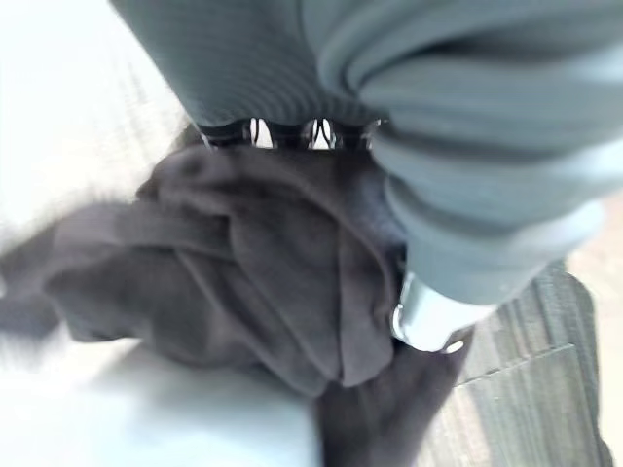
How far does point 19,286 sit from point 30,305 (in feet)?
0.050

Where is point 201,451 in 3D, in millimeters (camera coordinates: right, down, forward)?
(-44, 78, 110)

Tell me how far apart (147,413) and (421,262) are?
0.385ft

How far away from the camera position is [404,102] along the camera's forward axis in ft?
0.151

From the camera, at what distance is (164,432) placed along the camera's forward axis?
0.111 meters

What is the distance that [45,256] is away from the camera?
0.440 ft

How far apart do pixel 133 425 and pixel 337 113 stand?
13.3 cm

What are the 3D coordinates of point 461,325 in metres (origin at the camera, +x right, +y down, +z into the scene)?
(0.037, 0.021, 0.076)

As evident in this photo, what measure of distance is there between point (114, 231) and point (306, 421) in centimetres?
9.9

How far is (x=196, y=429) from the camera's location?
0.112 metres

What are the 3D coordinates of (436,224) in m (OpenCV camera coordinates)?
(0.022, -0.003, 0.055)

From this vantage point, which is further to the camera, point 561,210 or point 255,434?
point 255,434

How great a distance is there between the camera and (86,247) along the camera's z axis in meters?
0.103

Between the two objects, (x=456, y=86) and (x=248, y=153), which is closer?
(x=456, y=86)

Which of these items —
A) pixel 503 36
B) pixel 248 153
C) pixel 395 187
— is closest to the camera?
pixel 503 36

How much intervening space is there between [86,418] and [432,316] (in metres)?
0.139

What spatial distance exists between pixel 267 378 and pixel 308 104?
101 mm

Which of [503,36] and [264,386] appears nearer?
[503,36]

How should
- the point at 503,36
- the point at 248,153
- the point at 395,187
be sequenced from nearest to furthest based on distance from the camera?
1. the point at 503,36
2. the point at 395,187
3. the point at 248,153

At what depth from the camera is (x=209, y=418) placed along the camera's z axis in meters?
0.113

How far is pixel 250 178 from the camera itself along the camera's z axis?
0.088m

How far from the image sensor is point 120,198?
10.0cm

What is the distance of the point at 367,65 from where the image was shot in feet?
0.153
